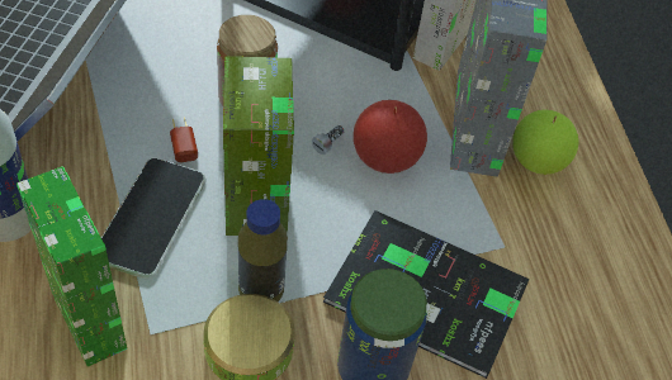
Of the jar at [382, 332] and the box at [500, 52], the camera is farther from the box.
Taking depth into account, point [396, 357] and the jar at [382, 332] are 43 mm apart.
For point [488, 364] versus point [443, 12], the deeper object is point [443, 12].
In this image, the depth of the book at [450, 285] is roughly 950 mm.
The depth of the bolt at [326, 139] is 1038 mm.
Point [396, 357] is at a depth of 813 mm.
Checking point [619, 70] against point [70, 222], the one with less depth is point [70, 222].
